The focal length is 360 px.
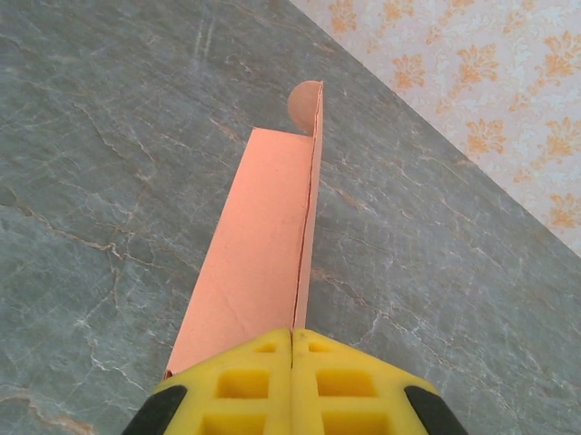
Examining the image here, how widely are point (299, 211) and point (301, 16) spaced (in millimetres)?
529

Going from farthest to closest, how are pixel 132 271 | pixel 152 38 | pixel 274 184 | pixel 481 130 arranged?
pixel 481 130
pixel 152 38
pixel 132 271
pixel 274 184

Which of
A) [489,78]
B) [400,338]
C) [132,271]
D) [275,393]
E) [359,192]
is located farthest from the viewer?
[489,78]

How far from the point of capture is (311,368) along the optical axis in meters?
0.070

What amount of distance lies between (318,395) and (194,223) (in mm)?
231

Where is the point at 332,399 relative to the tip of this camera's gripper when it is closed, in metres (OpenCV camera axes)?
(0.006, -0.004, -0.034)

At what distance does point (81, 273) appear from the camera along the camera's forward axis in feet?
0.733

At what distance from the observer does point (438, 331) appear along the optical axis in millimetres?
301

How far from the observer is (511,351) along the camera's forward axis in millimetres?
318

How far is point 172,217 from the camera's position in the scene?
272mm

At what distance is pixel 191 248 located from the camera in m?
0.262

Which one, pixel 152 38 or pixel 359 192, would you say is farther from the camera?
pixel 152 38

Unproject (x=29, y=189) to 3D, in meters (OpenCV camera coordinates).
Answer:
(-0.183, -0.017, 0.243)

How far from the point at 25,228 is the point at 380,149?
359 mm

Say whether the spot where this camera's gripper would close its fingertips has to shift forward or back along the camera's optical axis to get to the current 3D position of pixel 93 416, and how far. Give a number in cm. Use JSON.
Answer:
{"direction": "forward", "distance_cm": 9.0}

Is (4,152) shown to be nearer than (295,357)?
No

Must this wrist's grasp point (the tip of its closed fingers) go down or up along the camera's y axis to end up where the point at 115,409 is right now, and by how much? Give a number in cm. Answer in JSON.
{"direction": "down", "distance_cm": 7.0}

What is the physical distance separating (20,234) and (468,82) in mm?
513

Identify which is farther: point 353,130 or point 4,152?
point 353,130

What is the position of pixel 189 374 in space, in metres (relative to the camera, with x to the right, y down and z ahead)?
(-0.020, 0.031, 0.068)

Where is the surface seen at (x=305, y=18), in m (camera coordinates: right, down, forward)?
(0.019, -0.327, 0.587)

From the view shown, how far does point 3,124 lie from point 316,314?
277mm

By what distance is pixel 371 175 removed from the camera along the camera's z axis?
0.397 m

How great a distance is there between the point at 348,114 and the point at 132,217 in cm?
30.0

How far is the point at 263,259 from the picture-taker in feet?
0.503

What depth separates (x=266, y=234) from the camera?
0.163 m

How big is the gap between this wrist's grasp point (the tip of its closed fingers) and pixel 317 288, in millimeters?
192
